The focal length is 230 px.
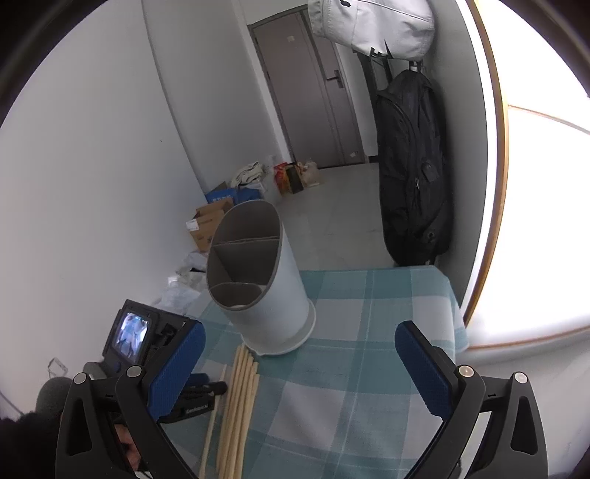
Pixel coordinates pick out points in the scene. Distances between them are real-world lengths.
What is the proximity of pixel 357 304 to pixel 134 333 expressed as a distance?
29.0cm

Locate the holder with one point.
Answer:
(266, 287)

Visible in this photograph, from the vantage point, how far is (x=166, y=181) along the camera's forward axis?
108.2 centimetres

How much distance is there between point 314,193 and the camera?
190.3 centimetres

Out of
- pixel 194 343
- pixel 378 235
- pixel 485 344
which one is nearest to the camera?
pixel 194 343

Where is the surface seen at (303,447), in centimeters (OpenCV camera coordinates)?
(0.2, 20.2, 17.8)

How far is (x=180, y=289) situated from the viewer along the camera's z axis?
0.954 meters

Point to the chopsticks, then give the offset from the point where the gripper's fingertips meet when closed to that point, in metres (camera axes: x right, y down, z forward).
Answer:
[241,398], offset (-0.077, 0.142, 0.111)

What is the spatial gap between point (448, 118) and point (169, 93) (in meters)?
1.548

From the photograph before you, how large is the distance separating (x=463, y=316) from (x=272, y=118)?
8.484 ft

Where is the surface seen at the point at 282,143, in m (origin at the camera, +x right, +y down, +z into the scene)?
(-0.229, -1.313, 2.411)

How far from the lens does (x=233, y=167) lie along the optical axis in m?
1.701

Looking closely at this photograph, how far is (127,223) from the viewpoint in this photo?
87.1cm

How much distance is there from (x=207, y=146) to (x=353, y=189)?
1185mm

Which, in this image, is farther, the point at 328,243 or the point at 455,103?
the point at 328,243

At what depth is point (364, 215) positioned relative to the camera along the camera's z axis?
4.575 feet

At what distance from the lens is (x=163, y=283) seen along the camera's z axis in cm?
107.7

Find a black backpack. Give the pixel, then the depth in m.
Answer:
(410, 165), 0.369 m

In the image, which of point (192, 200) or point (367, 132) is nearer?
point (192, 200)

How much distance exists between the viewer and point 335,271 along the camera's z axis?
402mm
